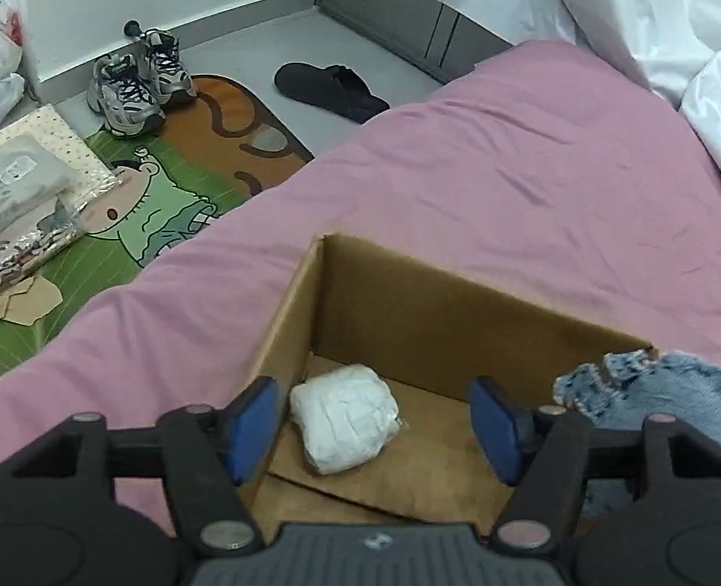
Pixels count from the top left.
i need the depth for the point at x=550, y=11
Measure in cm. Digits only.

59.3

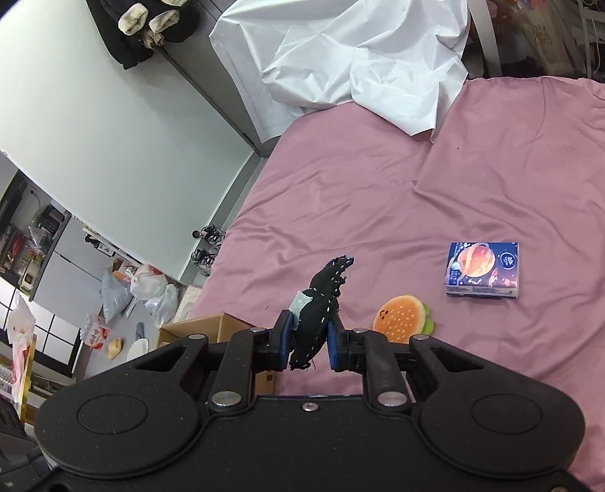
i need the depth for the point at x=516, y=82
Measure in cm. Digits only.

30.0

